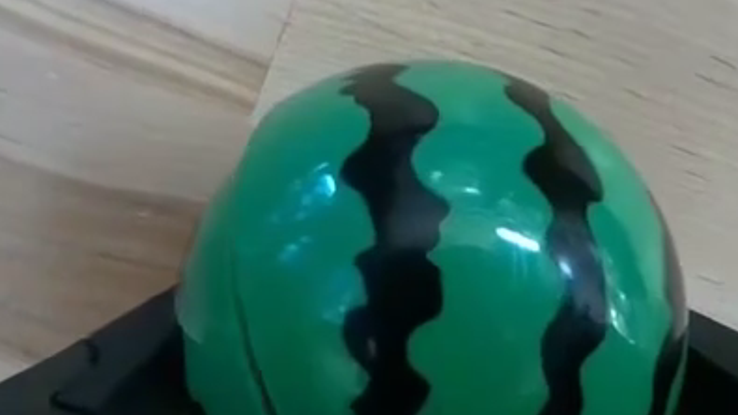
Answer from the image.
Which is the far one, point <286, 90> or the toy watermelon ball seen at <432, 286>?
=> Point <286, 90>.
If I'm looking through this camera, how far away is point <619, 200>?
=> About 0.068 meters.
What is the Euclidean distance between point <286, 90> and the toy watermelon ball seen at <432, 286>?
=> About 0.057 meters.
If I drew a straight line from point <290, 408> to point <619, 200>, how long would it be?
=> About 0.043 meters.
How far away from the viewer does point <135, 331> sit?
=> About 0.076 meters.
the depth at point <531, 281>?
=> About 0.062 meters.
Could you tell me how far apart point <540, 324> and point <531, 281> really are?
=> About 0.004 meters.
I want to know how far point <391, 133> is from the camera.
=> About 0.066 meters.
